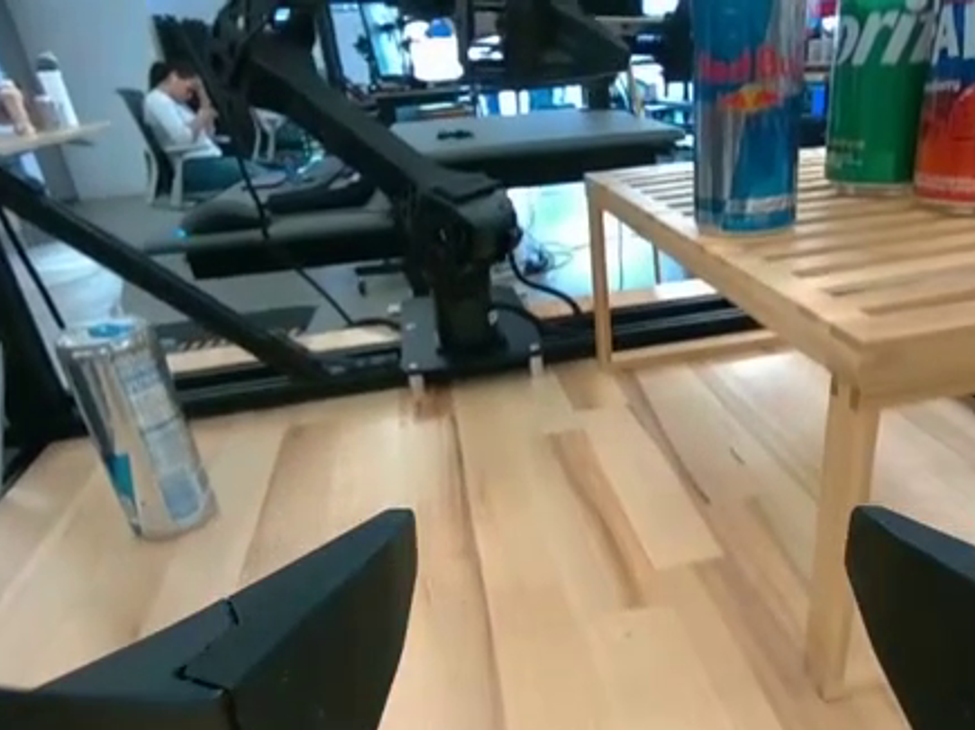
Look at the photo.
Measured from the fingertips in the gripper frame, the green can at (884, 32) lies one hundred fifty-seven millimetres to the right, one hundred eight millimetres up and three hundred thirty-seven millimetres forward.
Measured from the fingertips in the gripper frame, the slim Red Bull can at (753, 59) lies seventy-three millimetres to the right, eighty-nine millimetres up and two hundred sixty-eight millimetres forward.
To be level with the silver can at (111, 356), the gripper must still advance two hundred ninety-six millimetres.
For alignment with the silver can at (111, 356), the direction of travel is left.
